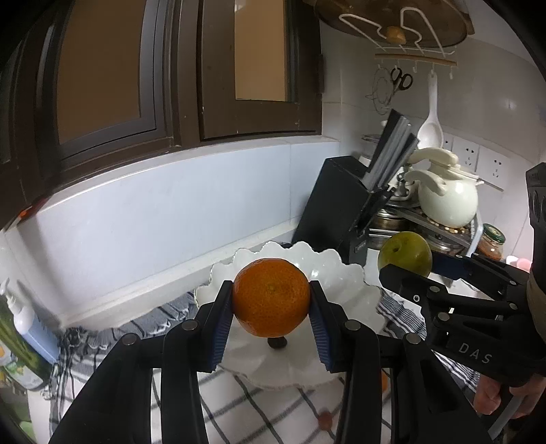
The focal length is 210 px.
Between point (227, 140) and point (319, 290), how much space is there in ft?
1.237

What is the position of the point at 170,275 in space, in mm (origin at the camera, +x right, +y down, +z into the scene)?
(-187, 81, 355)

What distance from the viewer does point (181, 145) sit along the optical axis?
1.137 feet

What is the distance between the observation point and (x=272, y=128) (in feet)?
1.480

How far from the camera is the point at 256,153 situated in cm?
37.7

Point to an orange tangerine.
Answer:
(271, 296)

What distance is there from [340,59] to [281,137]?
298mm

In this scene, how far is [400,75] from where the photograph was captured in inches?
13.17

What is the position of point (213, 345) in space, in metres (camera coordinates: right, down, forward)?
(-0.022, 0.043, 0.070)

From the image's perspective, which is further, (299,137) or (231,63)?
(299,137)

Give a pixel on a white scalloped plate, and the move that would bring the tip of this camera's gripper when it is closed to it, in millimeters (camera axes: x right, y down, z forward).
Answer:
(345, 273), offset (134, 39, 225)

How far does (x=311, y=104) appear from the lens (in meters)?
0.489

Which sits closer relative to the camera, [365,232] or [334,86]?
[365,232]

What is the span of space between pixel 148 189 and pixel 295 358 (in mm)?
332

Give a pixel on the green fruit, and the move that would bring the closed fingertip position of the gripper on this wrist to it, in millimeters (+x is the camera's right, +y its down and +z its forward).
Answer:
(404, 253), offset (100, -19, 2)

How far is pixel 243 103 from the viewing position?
0.381 meters

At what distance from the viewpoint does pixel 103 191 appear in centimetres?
23.2

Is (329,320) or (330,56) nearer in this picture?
(329,320)

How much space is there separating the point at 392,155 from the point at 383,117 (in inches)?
10.93

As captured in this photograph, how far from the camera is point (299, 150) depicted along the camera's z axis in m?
0.441
